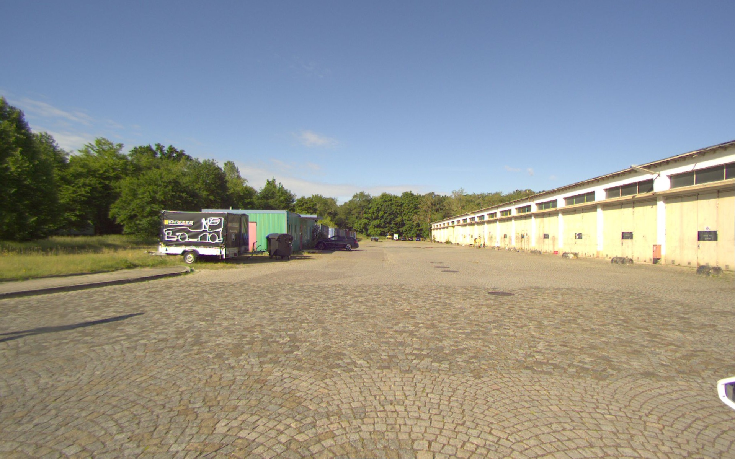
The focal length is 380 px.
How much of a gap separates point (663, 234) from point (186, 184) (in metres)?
48.5

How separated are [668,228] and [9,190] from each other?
162 feet

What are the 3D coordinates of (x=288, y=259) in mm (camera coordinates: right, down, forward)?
(-3993, 1273, 18283)

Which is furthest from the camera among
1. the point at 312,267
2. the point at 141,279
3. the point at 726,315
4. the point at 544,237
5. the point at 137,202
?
the point at 137,202

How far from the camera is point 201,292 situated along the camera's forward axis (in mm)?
8682

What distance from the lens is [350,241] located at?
37362mm

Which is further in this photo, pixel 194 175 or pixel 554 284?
pixel 194 175

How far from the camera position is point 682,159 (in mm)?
19690

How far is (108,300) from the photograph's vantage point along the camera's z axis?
7531mm

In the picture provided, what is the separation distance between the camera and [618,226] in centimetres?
2522

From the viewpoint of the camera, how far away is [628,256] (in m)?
20.8

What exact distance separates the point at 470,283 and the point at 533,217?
31.4m

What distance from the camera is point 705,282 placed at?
1248cm

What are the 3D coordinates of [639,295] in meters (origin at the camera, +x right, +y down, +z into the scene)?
(6.70, 1.51, 9.37)

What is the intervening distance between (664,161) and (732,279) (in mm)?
10248

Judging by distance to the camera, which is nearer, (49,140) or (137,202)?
(137,202)

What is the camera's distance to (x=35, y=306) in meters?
7.04

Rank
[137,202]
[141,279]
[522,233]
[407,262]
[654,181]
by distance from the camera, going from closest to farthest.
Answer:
[141,279]
[407,262]
[654,181]
[522,233]
[137,202]

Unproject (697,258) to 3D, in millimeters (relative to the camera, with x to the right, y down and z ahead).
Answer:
(16367, 1249, 18838)

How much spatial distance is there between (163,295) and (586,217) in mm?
29879

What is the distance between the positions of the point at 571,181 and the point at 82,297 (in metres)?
32.3

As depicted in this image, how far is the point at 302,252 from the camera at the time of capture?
23.5 meters

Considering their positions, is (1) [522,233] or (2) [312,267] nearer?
(2) [312,267]
